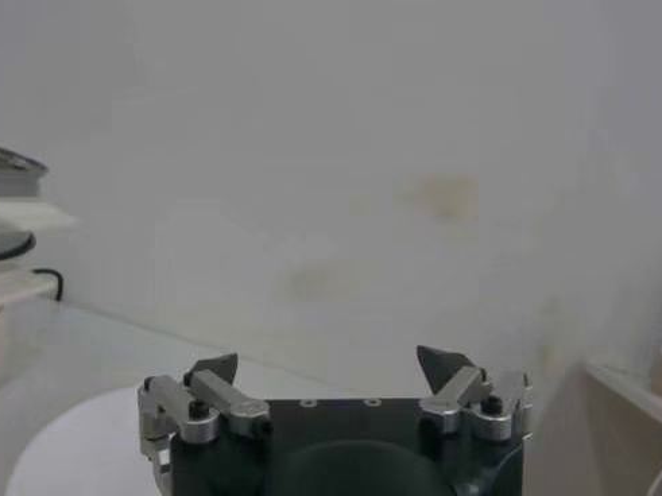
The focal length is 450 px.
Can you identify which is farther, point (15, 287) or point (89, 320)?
point (89, 320)

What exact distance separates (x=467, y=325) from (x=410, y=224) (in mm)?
170

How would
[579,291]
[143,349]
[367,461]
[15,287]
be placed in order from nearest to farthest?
1. [367,461]
2. [15,287]
3. [143,349]
4. [579,291]

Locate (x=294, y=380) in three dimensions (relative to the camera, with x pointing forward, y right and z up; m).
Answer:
(0.636, -0.054, -0.192)

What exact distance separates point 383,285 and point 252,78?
1.144 ft

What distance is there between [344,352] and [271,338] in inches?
4.39

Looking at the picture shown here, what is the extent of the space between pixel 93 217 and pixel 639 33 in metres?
0.792

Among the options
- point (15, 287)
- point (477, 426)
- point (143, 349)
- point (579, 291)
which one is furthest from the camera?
point (579, 291)

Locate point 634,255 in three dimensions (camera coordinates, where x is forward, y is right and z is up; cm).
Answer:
(63.1, 41.9, -1.1)

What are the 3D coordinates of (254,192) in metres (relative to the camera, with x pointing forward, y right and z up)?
(0.642, -0.113, 0.081)

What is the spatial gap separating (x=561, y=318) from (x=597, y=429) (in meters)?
0.173

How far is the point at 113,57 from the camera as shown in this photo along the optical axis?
63.3cm

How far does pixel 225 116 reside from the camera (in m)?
0.634

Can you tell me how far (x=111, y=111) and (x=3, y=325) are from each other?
0.374m

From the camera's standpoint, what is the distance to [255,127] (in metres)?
0.632

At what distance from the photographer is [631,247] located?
630mm

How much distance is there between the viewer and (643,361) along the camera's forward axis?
64.7cm

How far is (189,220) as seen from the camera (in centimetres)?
65.1

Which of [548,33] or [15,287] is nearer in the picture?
[15,287]

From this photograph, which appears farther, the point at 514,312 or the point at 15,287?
the point at 514,312

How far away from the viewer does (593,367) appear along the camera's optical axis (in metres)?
0.641

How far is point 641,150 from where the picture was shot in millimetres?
612

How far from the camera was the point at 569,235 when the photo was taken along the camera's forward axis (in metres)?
0.632
